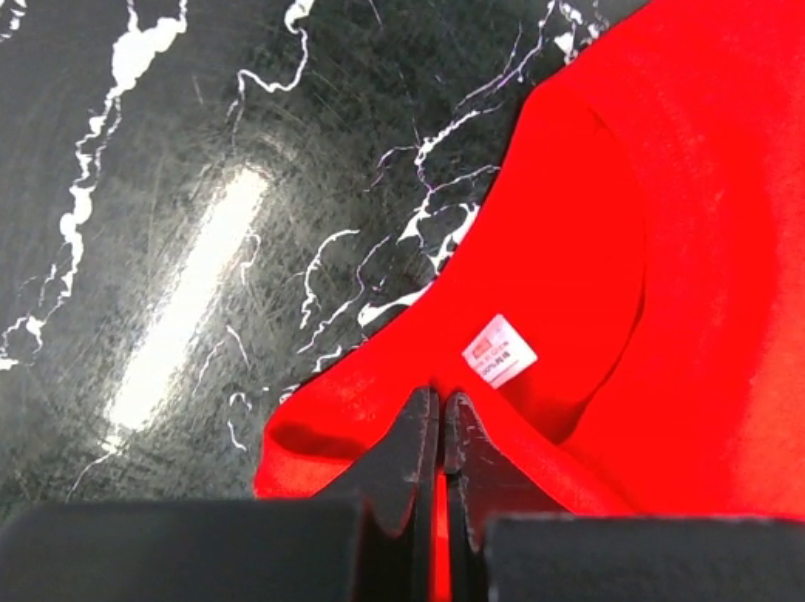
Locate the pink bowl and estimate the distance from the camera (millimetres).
I don't see any pink bowl in this image.
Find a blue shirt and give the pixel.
I don't see the blue shirt anywhere in the frame.
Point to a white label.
499,352
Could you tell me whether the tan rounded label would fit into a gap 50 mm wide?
There isn't a tan rounded label in this view.
